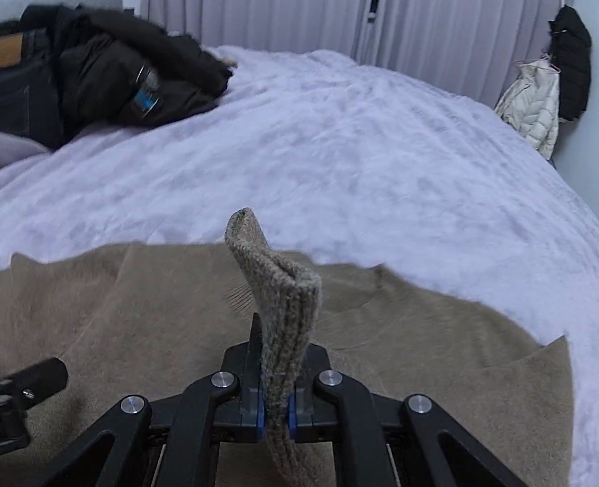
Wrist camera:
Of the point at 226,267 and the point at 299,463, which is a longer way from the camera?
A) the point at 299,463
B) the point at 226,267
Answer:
B
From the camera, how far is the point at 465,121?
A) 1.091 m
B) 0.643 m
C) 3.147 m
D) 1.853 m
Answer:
B
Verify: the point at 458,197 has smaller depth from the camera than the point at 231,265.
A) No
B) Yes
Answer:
A
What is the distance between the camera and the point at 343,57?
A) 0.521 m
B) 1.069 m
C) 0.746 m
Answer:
B
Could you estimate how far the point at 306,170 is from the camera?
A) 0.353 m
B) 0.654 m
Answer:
A
